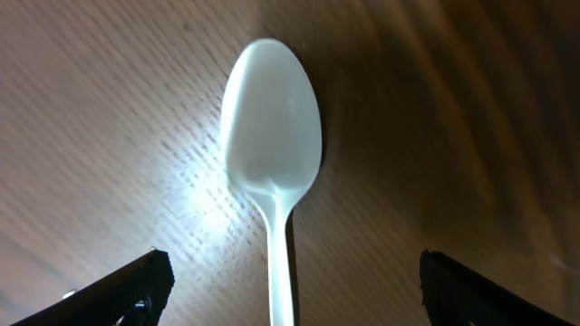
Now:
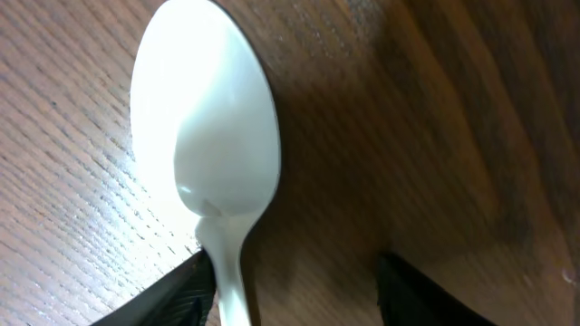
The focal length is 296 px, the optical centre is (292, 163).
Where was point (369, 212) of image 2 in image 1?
[390, 196]
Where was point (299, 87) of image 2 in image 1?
[342, 101]
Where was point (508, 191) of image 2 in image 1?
[503, 185]
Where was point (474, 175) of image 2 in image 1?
[475, 171]
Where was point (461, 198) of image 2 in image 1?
[464, 189]
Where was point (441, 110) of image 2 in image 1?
[449, 121]
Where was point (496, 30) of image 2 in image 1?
[491, 64]
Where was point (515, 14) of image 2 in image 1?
[506, 52]
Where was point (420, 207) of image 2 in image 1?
[430, 195]
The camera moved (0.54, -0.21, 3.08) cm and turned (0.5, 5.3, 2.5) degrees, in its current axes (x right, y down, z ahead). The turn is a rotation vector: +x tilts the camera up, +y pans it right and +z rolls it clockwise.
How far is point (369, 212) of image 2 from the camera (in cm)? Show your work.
In image 1: (390, 196)
Lens distortion: small
Corrected for the turn = (390, 196) rotated by (-0.5, -5.3, -2.5) degrees = (362, 194)
Parallax in y = 194 − 212 = -18 px
Pixels from centre = 194 − 163 = 31 px
Depth = (focal length × move down − pixels from centre × move ahead) ÷ parallax = (296 × (-0.21) − 31 × 3.08) ÷ (-18) = (-62.16 − 95.48) ÷ (-18) = -157.64 ÷ (-18) = 8.8 cm
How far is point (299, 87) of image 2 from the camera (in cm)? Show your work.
In image 1: (342, 101)
Lens distortion: small
Corrected for the turn = (342, 101) rotated by (-0.5, -5.3, -2.5) degrees = (311, 103)
Parallax in y = 103 − 87 = 16 px
Pixels from centre = 103 − 163 = -60 px
Depth = (focal length × move down − pixels from centre × move ahead) ÷ parallax = (296 × (-0.21) − (-60) × 3.08) ÷ 16 = (-62.16 − (-184.8)) ÷ 16 = 122.64 ÷ 16 = 7.7 cm
